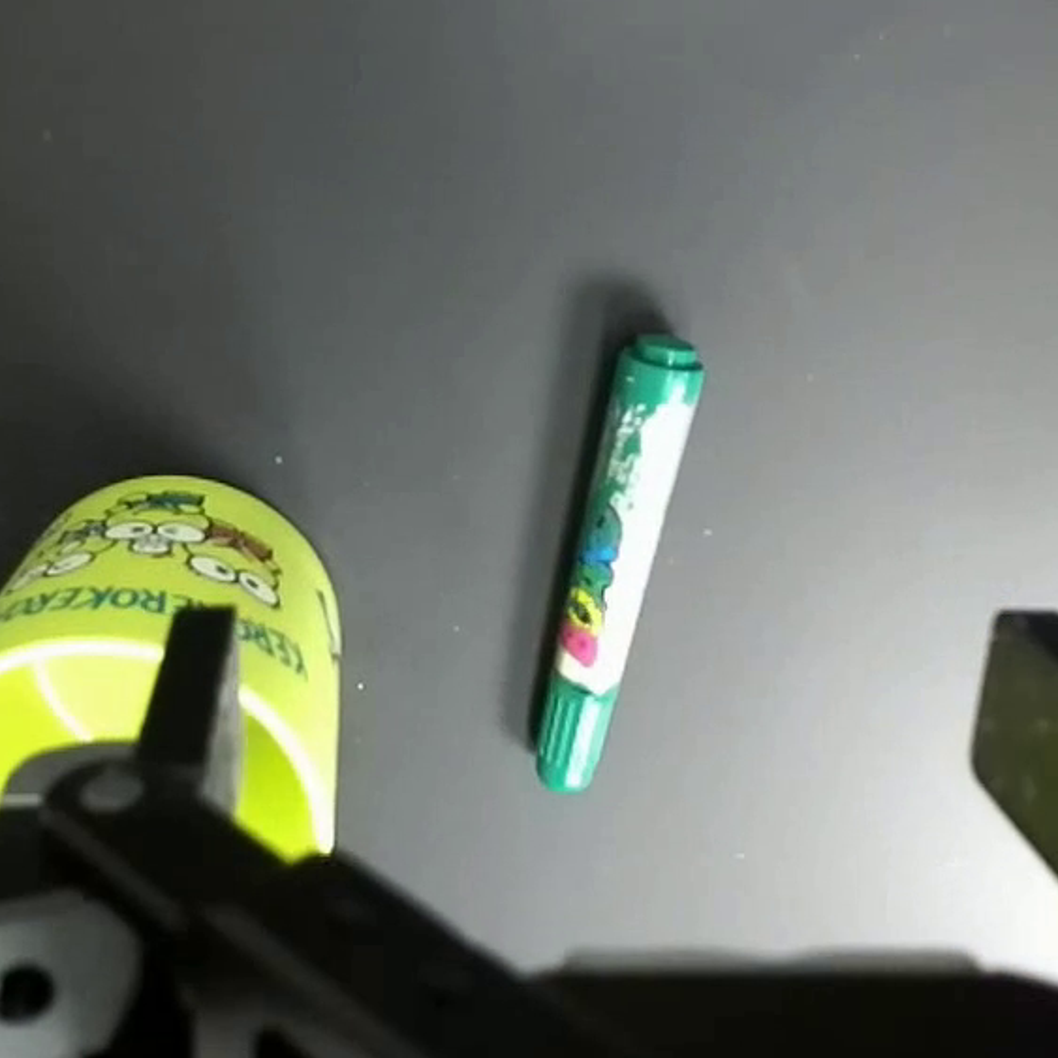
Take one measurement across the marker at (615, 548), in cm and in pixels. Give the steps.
Physical span ≈ 11.9 cm
Edge pixels: (555, 790), (669, 334)
Apparent span = √((669 − 555)² + (790 − 334)²) = 470 px
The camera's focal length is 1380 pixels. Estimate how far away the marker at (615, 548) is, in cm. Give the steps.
Distance from the camera = focal length × physical span / apparent span = 1380 × 11.9 / 470 = 34.9 cm
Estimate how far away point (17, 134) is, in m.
0.317
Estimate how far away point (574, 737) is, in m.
0.344
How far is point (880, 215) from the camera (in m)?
0.316
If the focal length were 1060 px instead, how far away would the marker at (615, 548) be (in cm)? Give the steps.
Distance from the camera = focal length × physical span / apparent span = 1060 × 11.9 / 470 = 26.8 cm
